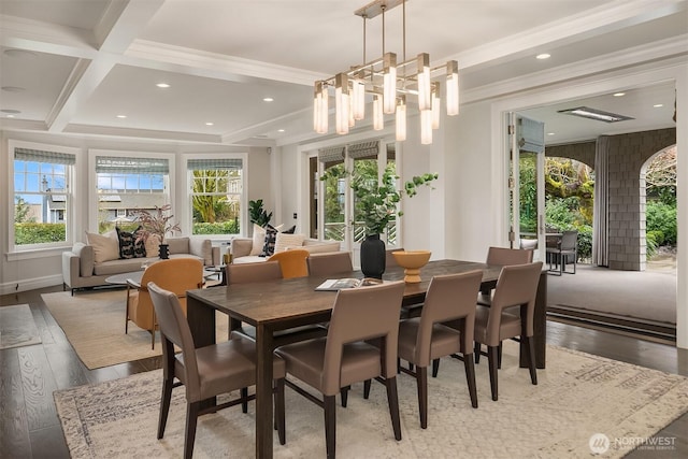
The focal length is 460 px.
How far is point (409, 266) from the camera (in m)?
2.973
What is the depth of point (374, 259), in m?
3.104
